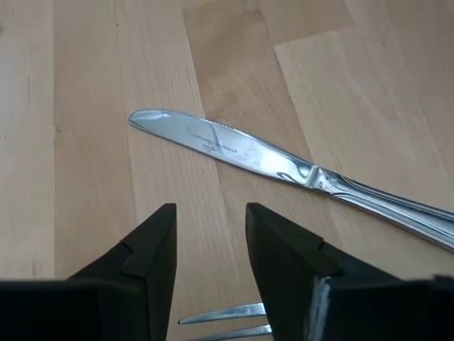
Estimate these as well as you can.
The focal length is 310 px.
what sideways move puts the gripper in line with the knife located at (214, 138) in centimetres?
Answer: 0.6 cm right
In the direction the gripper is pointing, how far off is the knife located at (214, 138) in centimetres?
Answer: Approximately 6.3 cm
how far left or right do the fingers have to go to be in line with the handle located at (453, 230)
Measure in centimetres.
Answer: 10.3 cm right
